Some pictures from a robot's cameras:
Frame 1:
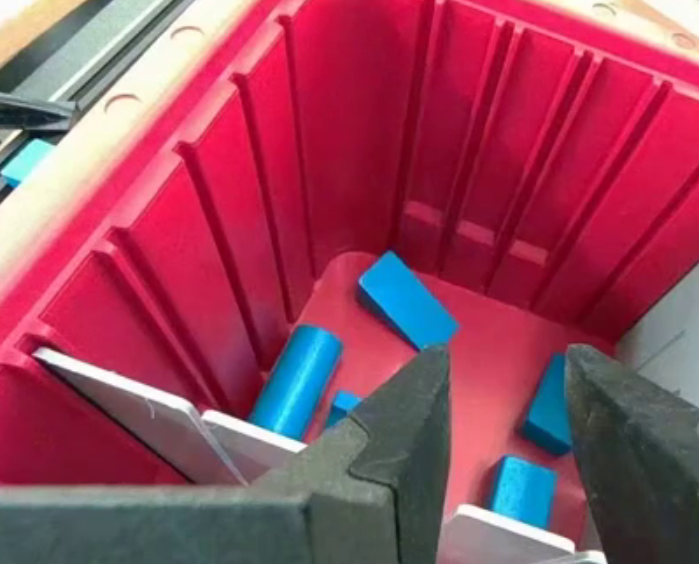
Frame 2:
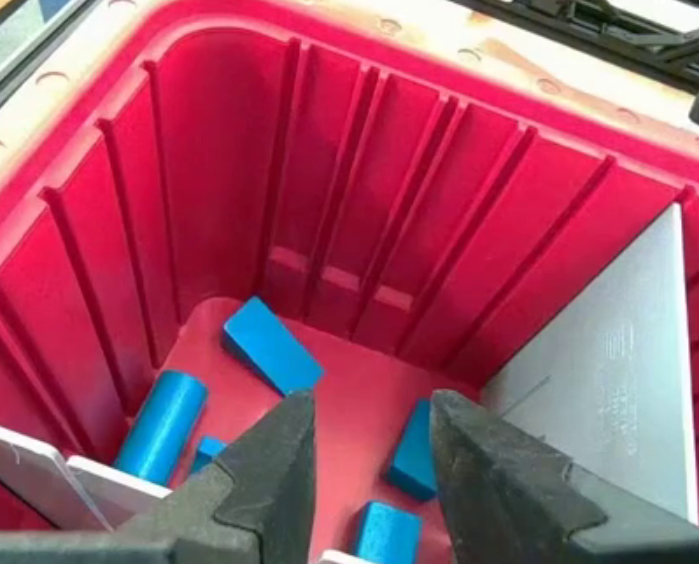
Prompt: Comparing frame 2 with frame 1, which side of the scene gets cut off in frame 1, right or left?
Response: Right.

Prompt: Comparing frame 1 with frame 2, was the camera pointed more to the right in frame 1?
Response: No.

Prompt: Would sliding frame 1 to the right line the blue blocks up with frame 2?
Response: No.

